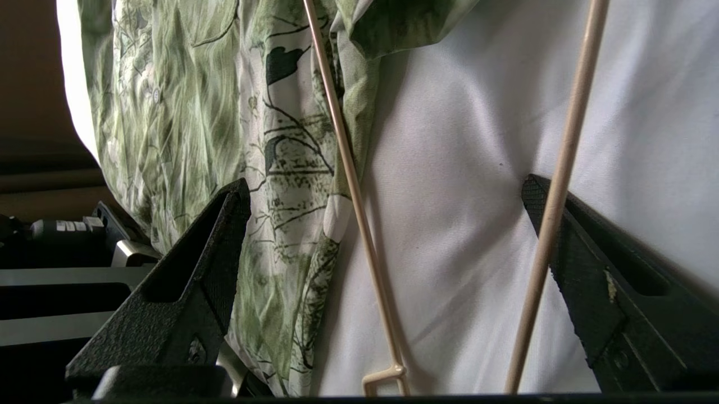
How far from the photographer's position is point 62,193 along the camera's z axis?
1.199 metres

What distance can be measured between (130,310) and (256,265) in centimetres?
15.3

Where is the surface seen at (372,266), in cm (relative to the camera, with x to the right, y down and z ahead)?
(0.5, 2.7, 15.4)

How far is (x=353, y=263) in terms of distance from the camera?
0.166 meters

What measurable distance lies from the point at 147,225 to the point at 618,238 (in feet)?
1.562

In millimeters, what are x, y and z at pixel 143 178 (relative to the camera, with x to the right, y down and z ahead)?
(-214, -25, 353)

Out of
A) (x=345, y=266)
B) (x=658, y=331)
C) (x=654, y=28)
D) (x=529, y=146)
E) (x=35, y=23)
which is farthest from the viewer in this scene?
(x=35, y=23)

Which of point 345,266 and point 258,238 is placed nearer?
point 345,266

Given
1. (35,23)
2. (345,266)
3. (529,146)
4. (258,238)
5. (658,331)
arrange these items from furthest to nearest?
1. (35,23)
2. (258,238)
3. (345,266)
4. (529,146)
5. (658,331)

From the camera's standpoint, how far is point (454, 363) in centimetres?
13.3

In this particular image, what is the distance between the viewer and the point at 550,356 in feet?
0.352

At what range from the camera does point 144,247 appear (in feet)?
1.659

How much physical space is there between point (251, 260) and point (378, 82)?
0.134 meters

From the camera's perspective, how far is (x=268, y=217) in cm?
20.8

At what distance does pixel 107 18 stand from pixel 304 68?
39.8 centimetres

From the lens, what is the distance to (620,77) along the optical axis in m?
0.092

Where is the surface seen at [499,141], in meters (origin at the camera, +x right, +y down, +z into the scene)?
(0.045, -0.020, 0.116)

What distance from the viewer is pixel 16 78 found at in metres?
1.124

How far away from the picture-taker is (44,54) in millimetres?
1149

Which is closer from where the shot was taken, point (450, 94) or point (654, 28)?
point (654, 28)

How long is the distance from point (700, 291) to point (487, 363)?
6.4 cm

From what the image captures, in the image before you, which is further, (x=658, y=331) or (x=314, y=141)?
(x=314, y=141)

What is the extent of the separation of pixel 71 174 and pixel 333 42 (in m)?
1.451
